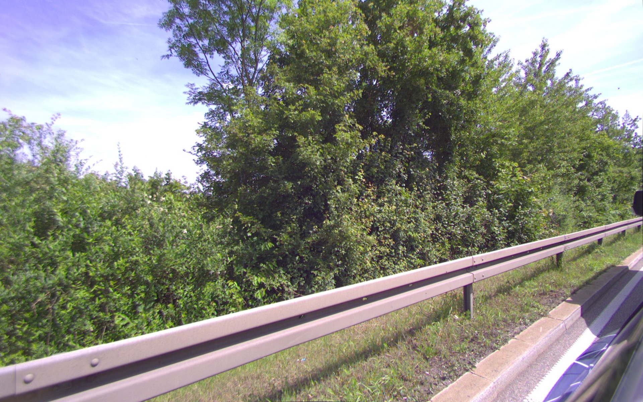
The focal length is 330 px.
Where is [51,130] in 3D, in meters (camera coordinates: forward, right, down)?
(4.18, -3.35, -0.81)

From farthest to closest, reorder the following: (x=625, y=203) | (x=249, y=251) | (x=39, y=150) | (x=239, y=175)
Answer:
1. (x=625, y=203)
2. (x=249, y=251)
3. (x=239, y=175)
4. (x=39, y=150)

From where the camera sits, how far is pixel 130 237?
3921 mm

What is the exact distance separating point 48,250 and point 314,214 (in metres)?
3.99

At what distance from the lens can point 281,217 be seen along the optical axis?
5278 mm

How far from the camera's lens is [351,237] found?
589 centimetres

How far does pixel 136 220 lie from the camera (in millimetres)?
3851

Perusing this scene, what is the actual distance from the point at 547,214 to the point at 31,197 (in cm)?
1272

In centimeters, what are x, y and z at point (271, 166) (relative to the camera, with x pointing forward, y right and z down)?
(532, -73, -47)

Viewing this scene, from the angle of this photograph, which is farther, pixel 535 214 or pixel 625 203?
pixel 625 203

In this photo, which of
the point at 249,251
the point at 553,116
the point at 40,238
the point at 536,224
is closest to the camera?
the point at 40,238

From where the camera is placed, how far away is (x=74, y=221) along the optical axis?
11.1 feet

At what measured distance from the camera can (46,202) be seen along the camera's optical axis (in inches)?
147

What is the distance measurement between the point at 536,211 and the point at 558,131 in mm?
4386

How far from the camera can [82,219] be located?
146 inches

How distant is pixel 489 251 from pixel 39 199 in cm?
938

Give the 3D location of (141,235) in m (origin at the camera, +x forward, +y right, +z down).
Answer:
(3.98, -2.10, 0.44)

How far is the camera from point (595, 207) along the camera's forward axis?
17315 millimetres

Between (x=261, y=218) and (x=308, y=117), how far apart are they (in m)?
1.85

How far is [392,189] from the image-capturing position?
23.4ft

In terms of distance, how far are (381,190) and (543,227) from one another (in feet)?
24.9

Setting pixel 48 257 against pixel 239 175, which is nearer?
pixel 48 257

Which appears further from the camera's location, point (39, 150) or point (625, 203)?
point (625, 203)
